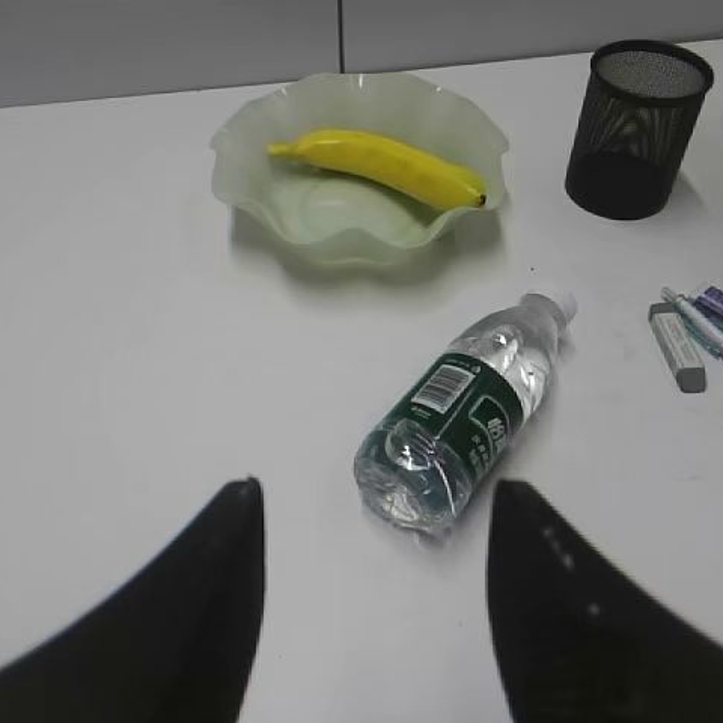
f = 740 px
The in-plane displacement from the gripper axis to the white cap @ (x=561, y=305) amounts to 12 cm to the right and 7 cm down.
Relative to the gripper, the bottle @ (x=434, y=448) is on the right.
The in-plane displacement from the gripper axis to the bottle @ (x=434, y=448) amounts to 3 cm to the right and 10 cm down.
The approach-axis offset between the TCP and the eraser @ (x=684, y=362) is 31 cm.
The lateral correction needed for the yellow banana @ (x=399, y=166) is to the right.
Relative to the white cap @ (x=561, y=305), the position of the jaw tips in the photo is lower.
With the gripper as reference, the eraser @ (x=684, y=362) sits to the right.
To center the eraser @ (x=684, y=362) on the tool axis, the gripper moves 19 cm to the right and 10 cm down.
